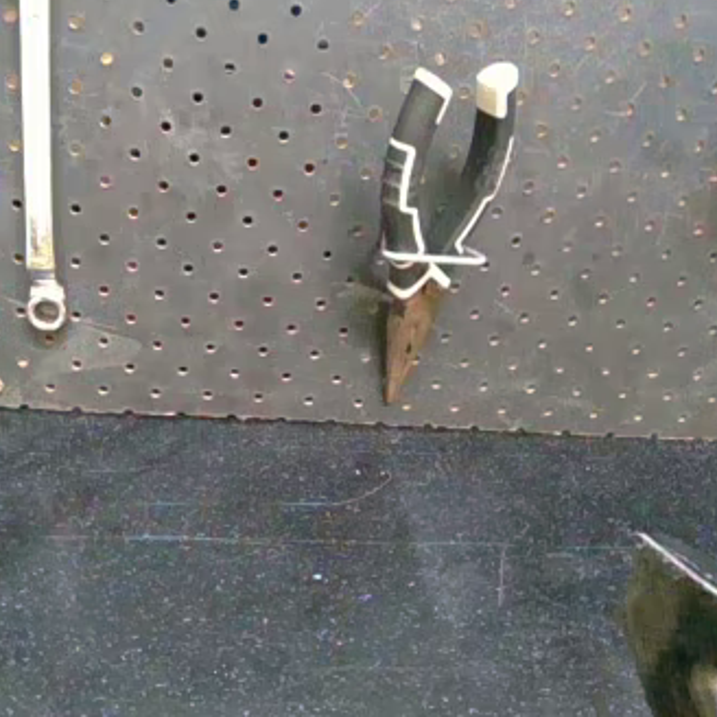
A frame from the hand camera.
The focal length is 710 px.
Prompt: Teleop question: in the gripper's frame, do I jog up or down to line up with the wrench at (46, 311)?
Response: down

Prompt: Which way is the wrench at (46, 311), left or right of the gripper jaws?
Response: left

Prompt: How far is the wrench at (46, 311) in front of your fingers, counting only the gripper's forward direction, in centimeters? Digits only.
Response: 22.9

